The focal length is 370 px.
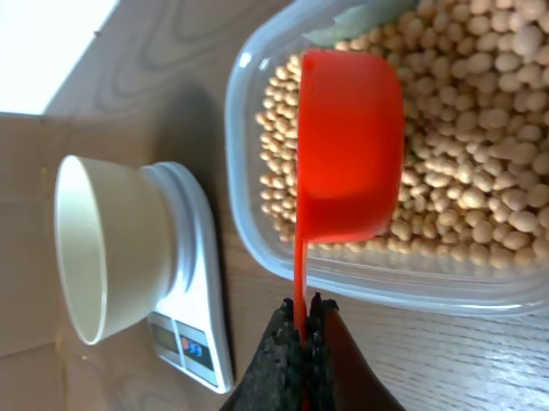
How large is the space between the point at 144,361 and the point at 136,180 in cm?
32.1

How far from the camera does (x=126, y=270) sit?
0.29 metres

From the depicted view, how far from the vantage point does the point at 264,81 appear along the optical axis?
0.607 ft

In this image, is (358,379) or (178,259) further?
(178,259)

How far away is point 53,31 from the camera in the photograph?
571 mm

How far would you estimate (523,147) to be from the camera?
107 mm

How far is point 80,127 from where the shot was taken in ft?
2.31

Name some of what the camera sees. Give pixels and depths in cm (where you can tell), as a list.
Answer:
- soybeans (504, 160): 11.4 cm
- clear plastic tub (413, 289)
- red scoop (350, 148): 9.8 cm

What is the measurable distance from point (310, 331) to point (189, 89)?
0.34 meters

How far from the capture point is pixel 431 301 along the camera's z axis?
12.0 cm

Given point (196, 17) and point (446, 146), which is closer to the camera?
point (446, 146)

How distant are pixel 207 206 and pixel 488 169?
10.43 inches

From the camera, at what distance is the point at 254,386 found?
0.209 feet

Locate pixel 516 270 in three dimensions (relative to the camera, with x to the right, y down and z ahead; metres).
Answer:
(0.072, 0.019, 0.107)

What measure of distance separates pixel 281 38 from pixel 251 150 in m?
0.06

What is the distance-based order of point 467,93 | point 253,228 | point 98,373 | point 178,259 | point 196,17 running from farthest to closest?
point 98,373, point 196,17, point 178,259, point 253,228, point 467,93

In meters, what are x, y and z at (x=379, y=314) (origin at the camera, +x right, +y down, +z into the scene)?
(0.062, 0.065, 0.218)

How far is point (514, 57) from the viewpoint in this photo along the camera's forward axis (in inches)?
4.21
